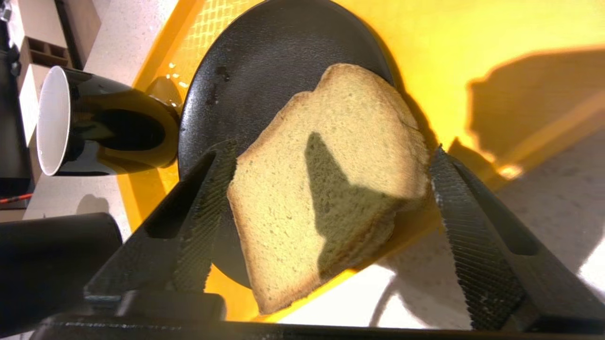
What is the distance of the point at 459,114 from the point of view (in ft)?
0.51

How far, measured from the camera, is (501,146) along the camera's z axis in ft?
0.46

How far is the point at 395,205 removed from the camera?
5.41 inches

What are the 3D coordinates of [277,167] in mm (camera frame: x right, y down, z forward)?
(-16, -2, 182)

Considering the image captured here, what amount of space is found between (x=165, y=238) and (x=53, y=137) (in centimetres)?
25.7

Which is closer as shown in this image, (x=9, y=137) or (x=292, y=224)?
(x=292, y=224)

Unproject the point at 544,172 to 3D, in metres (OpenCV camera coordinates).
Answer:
(0.105, 0.001, 0.133)

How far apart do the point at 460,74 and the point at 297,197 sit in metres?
0.11

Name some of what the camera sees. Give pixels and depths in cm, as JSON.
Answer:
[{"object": "bread", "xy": [325, 179], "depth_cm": 16.0}]

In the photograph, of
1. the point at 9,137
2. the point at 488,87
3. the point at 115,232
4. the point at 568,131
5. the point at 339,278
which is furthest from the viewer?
the point at 9,137

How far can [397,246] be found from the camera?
0.16 meters

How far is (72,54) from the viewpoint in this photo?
118.63 inches

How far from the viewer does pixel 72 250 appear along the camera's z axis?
343 mm

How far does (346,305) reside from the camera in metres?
0.19

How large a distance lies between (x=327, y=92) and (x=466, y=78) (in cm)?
7.1

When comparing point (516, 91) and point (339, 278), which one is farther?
point (339, 278)

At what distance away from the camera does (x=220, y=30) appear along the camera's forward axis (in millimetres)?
266

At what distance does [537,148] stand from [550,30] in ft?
0.18
